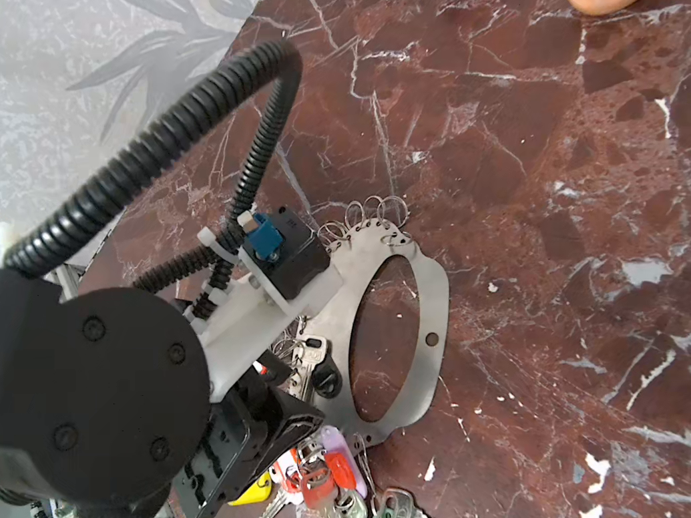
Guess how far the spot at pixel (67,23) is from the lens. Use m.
~0.554 metres

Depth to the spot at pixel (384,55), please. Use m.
~0.437 metres

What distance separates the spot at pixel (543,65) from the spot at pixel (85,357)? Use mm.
~344 millimetres

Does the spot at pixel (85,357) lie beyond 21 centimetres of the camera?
No

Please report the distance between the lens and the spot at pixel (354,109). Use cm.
~43.1 centimetres

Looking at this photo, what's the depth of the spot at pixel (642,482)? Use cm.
~22.4 centimetres

